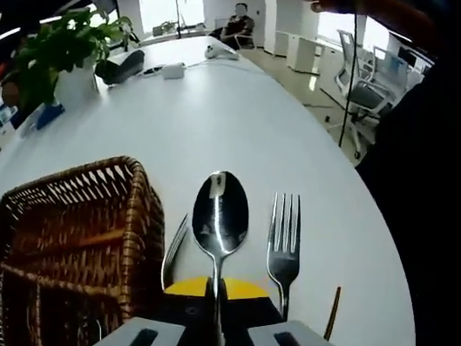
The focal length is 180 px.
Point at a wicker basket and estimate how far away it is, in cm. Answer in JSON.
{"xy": [74, 249], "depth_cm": 12.7}
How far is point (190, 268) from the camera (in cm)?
12.8
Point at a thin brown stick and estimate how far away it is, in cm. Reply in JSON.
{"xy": [338, 292], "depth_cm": 10.5}
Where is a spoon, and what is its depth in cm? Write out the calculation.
Location: (220, 218)
Endpoints: (196, 241), (242, 241)
Apparent size = 242 - 196 = 46 px
Physical size ~ 3.3 cm
Distance = focal length * physical size / apparent size = 180 * 3.3 / 46 = 12.9 cm
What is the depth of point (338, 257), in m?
0.12
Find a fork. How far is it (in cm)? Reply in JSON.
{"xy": [283, 244], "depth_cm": 13.5}
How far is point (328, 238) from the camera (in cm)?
13.5
